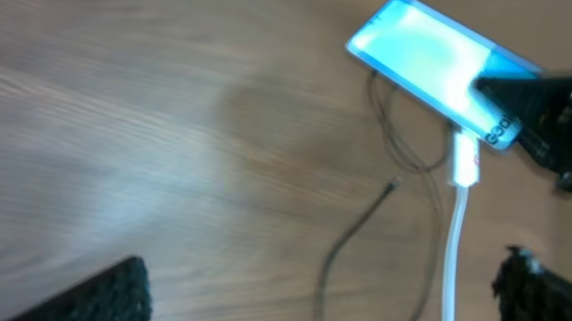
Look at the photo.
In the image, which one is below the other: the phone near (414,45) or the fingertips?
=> In the image, the fingertips are below the phone near (414,45).
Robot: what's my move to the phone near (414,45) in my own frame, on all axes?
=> Move 8.5 cm right, 2.5 cm up and 23.4 cm forward.
